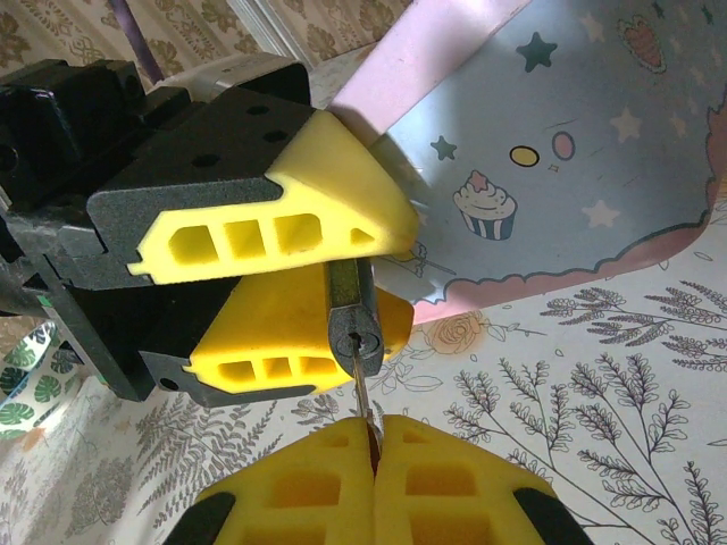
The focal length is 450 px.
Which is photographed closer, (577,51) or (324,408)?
(577,51)

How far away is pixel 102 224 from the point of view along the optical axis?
0.293ft

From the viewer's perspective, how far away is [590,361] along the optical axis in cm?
17.3

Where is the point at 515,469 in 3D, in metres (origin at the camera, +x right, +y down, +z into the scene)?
(0.023, 0.031, 0.068)

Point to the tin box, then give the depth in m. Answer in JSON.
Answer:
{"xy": [567, 159], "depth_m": 0.089}

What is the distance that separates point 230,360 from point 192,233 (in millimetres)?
39

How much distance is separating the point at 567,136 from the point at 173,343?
0.111 m

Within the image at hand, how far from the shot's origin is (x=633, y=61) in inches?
3.22

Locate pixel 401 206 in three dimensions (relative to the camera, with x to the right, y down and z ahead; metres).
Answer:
(0.008, -0.016, 0.108)

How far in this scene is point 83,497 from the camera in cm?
30.9

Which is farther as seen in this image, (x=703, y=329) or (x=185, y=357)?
(x=703, y=329)

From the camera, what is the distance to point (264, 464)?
72 mm

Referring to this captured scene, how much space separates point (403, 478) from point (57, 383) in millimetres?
444

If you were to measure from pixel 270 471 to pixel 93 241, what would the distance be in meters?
0.060

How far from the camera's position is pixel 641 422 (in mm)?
150

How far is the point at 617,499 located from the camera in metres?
0.140

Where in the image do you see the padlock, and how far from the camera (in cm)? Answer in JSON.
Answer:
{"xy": [349, 307], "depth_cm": 9.9}

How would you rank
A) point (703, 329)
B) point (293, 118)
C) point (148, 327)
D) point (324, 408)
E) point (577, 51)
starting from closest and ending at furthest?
1. point (577, 51)
2. point (293, 118)
3. point (148, 327)
4. point (703, 329)
5. point (324, 408)

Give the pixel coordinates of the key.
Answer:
(361, 387)

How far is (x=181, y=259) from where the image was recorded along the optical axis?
9.8 centimetres
